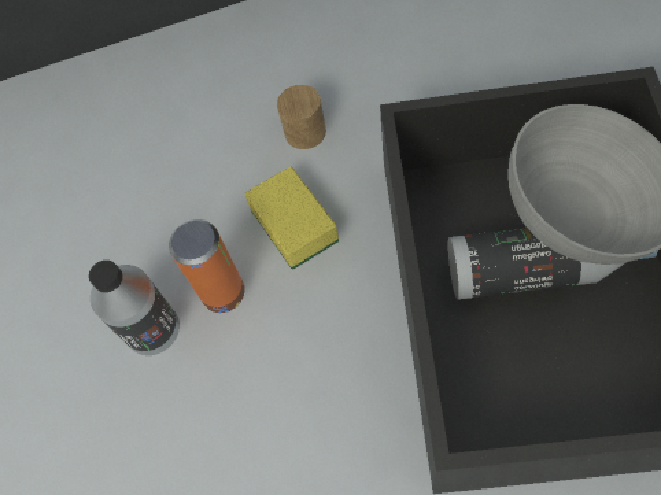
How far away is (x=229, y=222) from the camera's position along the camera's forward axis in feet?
2.940

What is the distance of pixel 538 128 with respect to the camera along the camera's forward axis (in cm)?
74.8

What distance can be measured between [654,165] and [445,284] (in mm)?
252

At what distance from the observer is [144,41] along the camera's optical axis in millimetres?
1057

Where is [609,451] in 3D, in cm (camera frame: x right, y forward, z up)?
(23.5, 61.0, -17.2)

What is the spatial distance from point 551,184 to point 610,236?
0.266 feet

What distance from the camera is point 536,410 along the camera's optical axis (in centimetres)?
74.7

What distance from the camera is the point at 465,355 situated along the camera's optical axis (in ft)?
2.567

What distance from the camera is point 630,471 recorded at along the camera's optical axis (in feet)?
2.295

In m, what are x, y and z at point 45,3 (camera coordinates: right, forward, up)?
(-0.384, 0.968, 0.329)

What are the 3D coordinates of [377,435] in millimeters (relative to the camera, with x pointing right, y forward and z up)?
(49, 755, -197)

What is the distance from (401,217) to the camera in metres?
0.736

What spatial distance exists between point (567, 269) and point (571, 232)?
3.9 cm

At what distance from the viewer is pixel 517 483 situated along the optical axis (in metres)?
0.708

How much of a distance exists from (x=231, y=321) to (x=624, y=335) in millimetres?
434

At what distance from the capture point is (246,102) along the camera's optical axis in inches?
38.71
